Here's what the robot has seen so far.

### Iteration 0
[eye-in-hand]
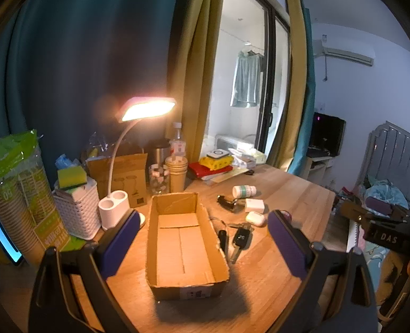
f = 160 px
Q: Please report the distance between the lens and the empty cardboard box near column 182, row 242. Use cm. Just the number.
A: 34.4
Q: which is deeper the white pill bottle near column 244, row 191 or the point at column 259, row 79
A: point at column 259, row 79
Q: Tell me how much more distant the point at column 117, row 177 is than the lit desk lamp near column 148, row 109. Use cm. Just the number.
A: 13.1
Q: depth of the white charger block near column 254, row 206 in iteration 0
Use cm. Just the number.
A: 46.7

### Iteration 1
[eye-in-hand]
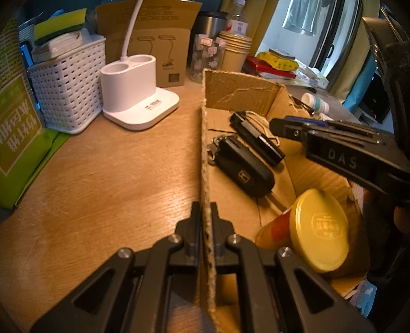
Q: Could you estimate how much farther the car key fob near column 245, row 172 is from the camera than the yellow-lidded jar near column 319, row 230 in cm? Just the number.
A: 7.3

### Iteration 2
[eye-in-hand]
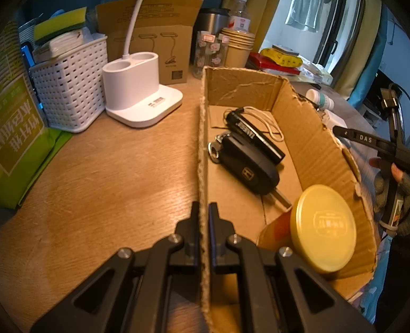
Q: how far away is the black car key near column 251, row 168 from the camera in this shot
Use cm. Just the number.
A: 13.8
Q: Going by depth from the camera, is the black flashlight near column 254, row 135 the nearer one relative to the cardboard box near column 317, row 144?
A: nope
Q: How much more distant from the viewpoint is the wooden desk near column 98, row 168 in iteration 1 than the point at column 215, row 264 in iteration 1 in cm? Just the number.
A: 8.4
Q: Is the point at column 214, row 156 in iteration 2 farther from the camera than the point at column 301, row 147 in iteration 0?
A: nope

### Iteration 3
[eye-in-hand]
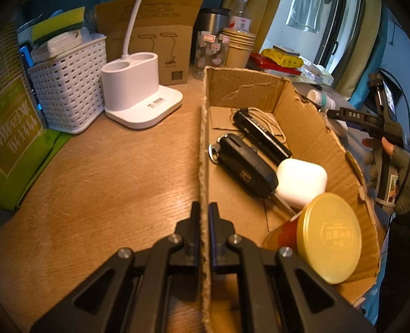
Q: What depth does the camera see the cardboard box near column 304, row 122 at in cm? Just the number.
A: 16.3
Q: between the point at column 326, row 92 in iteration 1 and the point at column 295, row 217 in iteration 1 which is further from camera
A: point at column 326, row 92 in iteration 1
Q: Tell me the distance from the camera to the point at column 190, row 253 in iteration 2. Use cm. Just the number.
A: 7.2
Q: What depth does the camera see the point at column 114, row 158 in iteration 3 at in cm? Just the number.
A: 15.8
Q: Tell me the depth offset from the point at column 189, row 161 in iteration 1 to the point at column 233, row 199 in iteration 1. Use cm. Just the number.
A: -2.4
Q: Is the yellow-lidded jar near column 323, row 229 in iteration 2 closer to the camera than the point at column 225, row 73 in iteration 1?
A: yep
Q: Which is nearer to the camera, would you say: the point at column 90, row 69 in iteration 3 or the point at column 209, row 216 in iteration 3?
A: point at column 209, row 216 in iteration 3
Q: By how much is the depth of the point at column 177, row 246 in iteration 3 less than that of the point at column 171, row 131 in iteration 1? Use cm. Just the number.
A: 12.9
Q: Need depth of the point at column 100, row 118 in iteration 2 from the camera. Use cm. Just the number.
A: 19.8
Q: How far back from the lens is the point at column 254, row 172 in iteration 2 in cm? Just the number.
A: 13.8
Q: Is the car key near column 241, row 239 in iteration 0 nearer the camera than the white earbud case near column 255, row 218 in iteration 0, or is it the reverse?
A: car key
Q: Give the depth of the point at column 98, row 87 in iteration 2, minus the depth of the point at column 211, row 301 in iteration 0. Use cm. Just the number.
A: -3.6
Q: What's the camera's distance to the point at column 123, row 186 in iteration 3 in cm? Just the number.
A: 14.0
